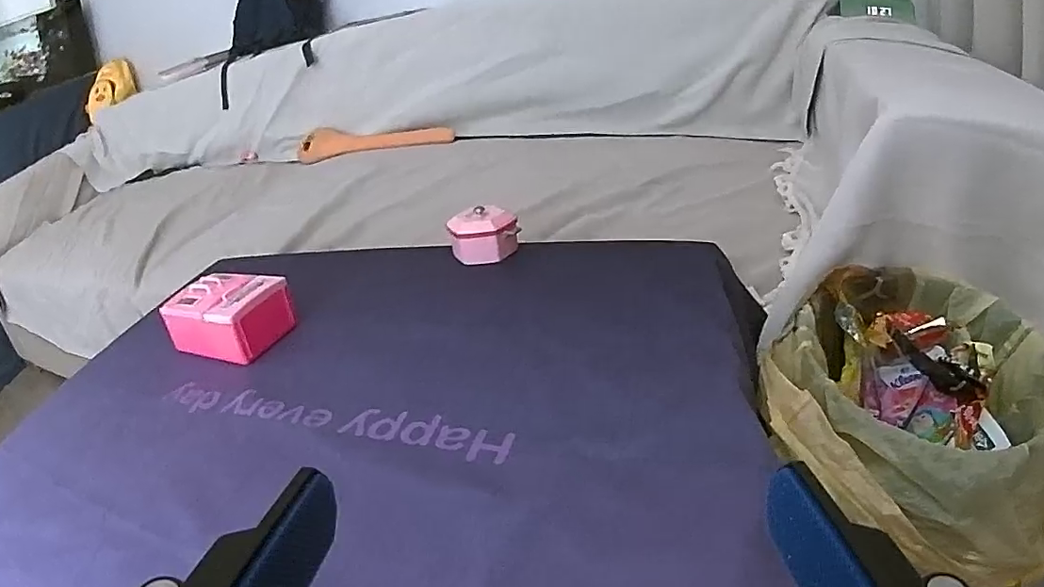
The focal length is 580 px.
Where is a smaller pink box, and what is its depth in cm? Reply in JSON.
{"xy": [484, 235], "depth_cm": 52.8}
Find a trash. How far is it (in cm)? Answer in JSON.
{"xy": [921, 371], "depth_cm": 31.5}
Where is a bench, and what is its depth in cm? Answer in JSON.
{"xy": [461, 569], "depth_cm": 24.1}
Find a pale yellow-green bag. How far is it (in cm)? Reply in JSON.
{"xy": [959, 475], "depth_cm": 25.2}
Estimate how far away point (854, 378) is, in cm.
35.3
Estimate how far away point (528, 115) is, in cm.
107.7
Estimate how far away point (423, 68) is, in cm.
111.5
